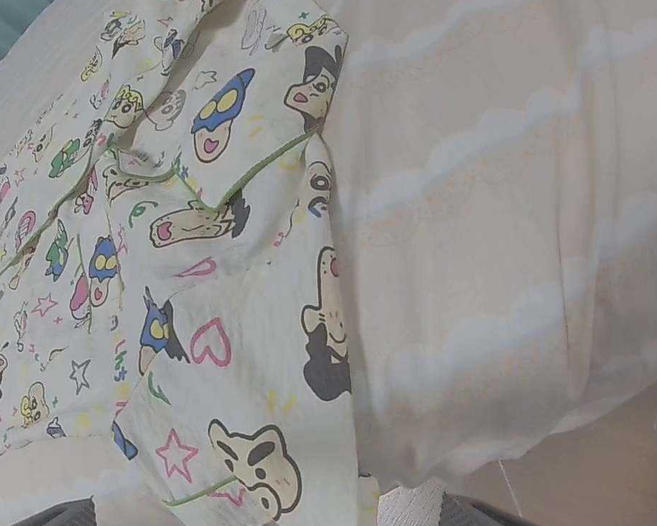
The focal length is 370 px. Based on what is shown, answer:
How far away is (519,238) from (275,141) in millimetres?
120

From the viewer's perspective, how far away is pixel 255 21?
0.261 m

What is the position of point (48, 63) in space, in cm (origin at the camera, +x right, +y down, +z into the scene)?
(-49.2, -39.3, 52.9)

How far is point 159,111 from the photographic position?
268 mm

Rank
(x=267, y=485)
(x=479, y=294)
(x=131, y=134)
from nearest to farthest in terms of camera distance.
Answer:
(x=267, y=485) < (x=479, y=294) < (x=131, y=134)

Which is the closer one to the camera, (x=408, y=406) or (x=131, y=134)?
(x=408, y=406)

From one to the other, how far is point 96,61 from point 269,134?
350 mm

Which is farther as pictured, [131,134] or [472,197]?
[131,134]

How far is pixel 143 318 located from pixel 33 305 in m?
0.160

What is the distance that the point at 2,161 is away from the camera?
0.418m

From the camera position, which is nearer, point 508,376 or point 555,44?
point 508,376

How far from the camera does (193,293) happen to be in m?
0.163

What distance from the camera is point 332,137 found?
0.189 m

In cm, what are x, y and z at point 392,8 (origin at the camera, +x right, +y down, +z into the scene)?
(4.3, -15.3, 20.6)

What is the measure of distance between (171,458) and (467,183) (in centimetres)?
19.3

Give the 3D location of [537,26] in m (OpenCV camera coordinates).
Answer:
(0.113, -0.125, 0.172)

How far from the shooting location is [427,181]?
0.168m

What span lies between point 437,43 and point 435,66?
0.018 meters

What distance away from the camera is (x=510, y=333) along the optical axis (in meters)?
0.139

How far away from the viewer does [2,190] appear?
0.374m

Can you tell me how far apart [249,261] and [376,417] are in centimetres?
8.8

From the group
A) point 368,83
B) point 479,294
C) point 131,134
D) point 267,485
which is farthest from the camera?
point 131,134

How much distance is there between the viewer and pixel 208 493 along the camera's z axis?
156mm
